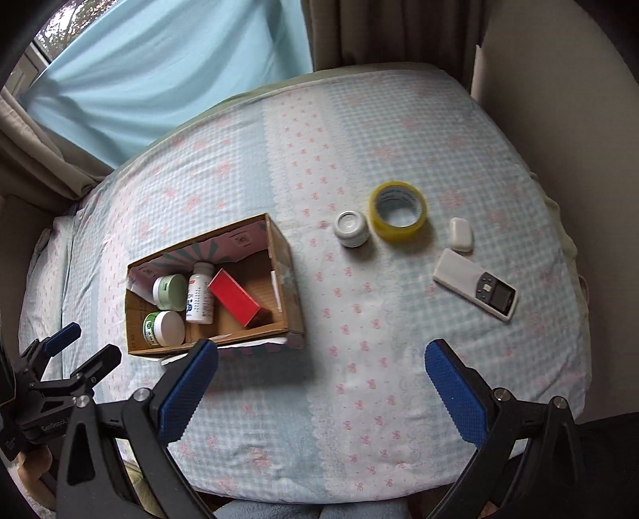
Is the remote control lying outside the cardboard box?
Yes, the remote control is lying outside the box.
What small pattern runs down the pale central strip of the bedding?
Small pink or red motifs
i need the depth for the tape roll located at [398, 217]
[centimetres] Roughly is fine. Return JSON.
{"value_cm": 40}
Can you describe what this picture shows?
Black gripper arms with blue pads reach over a patterned cloth holding an open box of containers, a roll of tape, a small round container, a white remote and a small white object.
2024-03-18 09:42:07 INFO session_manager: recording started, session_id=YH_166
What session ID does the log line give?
The session ID in the log line is YH_166.
